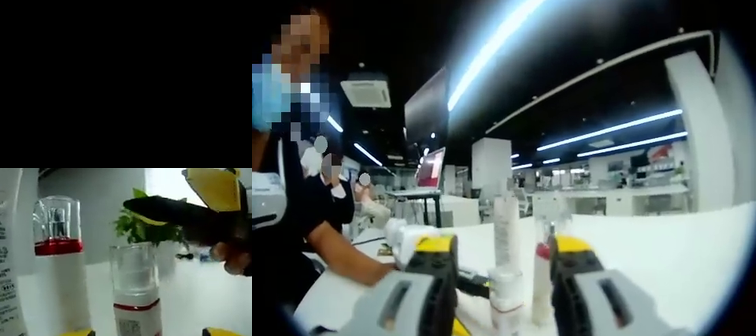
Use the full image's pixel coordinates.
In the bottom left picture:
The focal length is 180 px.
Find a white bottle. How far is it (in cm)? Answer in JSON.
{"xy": [59, 264], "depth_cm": 13.0}
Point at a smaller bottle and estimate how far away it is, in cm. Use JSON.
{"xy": [137, 323], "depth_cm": 11.1}
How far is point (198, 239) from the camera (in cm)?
19.4
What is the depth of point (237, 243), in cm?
18.5
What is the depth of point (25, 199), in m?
2.15
